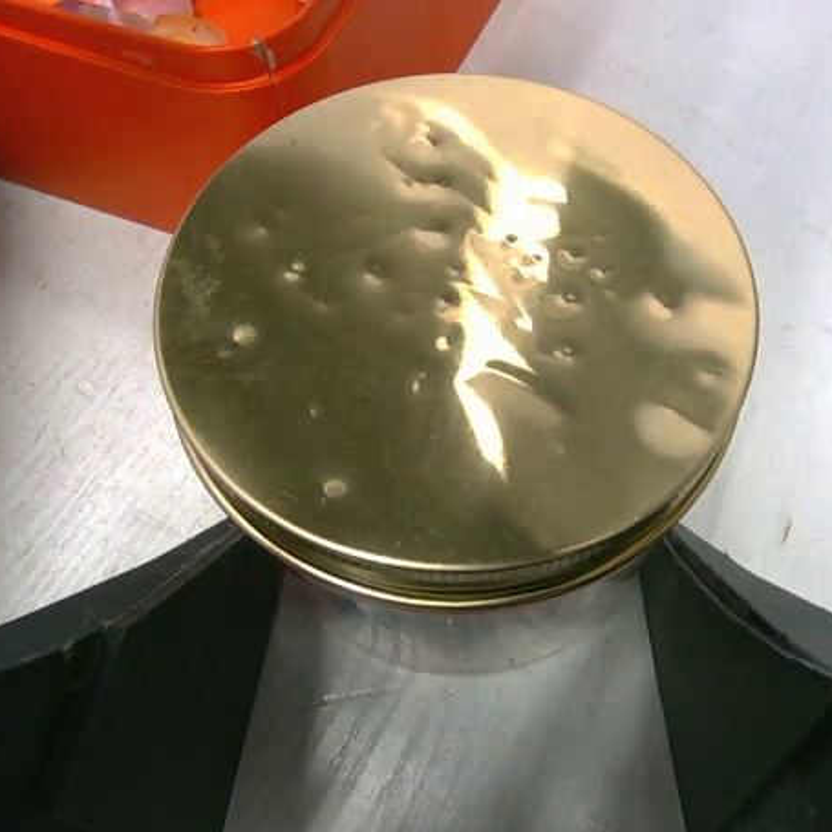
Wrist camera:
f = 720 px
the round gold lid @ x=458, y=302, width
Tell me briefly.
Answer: Roughly 7.9 cm.
